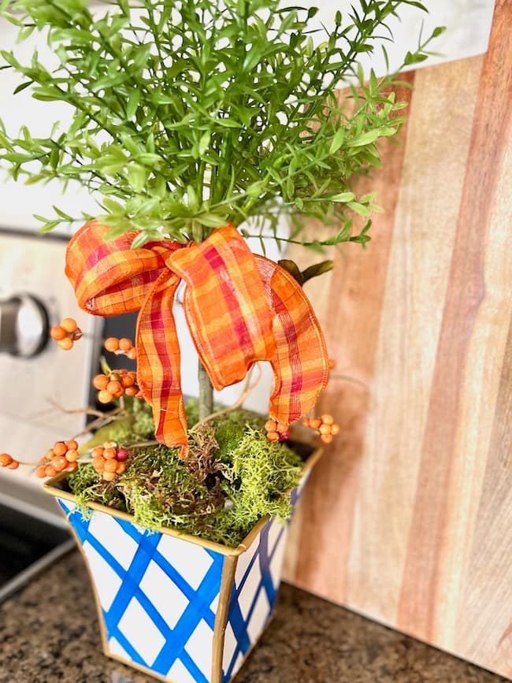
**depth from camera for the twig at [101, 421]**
The depth is 69.0 cm.

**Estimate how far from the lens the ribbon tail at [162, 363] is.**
Looks like 56.6 cm.

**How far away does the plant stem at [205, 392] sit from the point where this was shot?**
It's 62.8 cm away.

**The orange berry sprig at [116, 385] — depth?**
The depth is 58.2 cm.

